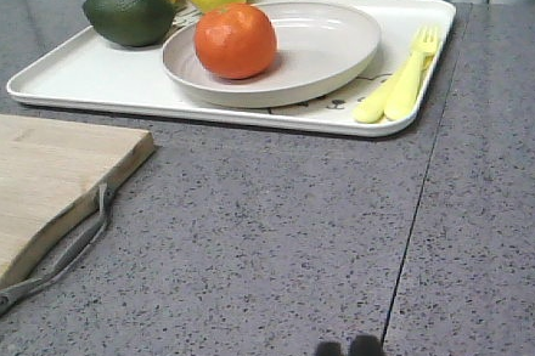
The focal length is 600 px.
Depth estimate for the fork located at column 400, row 105, please. Measure in centimeters.
Answer: 47.3
I'm about to grab the orange located at column 235, row 40. How wide is it? Measure in centimeters.
Answer: 6.8
